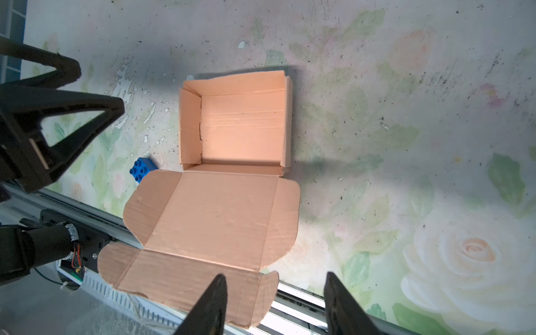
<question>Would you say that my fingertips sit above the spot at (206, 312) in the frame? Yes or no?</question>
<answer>Yes.</answer>
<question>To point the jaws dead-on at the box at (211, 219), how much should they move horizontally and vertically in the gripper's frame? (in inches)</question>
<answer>Left 2.6 in and down 1.9 in.</answer>
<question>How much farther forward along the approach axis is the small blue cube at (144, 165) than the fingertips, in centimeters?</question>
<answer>23.0 cm.</answer>
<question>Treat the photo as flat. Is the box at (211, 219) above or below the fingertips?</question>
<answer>Above.</answer>
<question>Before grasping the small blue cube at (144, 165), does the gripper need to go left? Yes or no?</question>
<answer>Yes.</answer>
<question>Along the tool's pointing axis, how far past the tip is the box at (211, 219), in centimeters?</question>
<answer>10.8 cm.</answer>
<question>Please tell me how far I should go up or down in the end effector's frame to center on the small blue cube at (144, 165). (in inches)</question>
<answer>Down 1.6 in.</answer>
